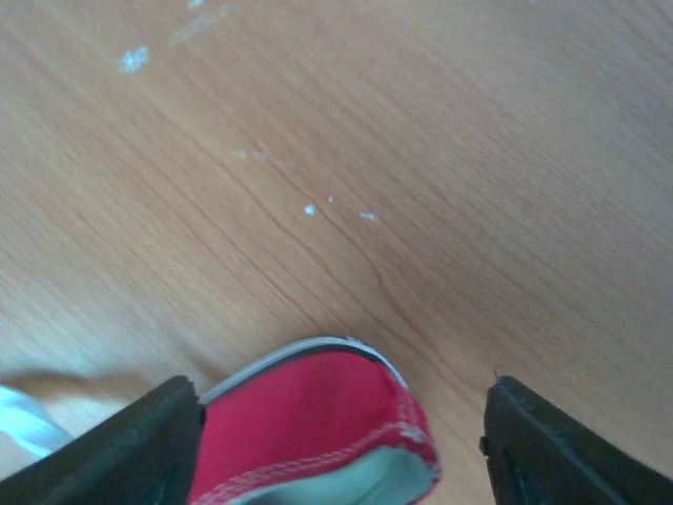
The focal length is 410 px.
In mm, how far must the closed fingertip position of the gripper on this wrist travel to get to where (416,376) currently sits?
77

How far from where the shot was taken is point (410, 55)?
17.6 cm

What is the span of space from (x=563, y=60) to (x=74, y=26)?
21.2 centimetres

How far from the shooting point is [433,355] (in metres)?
0.17

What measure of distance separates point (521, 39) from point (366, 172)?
0.294 ft

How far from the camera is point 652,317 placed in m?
0.17

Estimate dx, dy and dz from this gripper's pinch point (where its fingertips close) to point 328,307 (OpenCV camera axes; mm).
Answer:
(-4, -11, 71)

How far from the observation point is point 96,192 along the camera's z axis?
0.17m

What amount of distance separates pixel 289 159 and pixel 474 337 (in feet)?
0.34

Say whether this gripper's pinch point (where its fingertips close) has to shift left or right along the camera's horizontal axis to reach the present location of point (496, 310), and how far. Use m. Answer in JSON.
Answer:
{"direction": "right", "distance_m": 0.064}

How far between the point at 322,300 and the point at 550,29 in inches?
6.01

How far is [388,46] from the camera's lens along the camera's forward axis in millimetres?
176

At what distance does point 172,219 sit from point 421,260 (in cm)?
10.3

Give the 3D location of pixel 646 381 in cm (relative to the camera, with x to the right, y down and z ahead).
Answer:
(12.5, 5.2, 16.4)

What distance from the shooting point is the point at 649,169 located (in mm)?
172

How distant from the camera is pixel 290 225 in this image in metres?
0.17

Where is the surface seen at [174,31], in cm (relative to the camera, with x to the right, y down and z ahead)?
(-7.0, -9.5, 17.6)

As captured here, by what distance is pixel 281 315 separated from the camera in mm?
166

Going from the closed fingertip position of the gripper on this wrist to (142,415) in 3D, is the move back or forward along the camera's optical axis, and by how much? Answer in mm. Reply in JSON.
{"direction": "back", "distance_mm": 22}

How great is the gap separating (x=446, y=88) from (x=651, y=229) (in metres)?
0.10

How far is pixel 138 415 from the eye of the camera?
0.238 feet

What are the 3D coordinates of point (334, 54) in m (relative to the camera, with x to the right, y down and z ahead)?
(-0.001, -0.085, 0.176)
